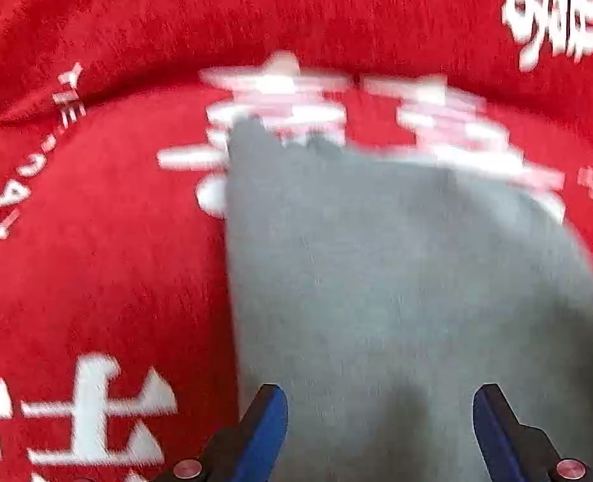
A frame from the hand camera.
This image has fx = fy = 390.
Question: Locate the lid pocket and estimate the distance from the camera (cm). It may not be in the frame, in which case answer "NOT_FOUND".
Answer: NOT_FOUND

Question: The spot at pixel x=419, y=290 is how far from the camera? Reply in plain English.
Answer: Depth: 19.0 cm.

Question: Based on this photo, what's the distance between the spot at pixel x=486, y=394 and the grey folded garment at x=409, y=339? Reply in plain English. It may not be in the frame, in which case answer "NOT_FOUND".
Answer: Approximately 7.4 cm.

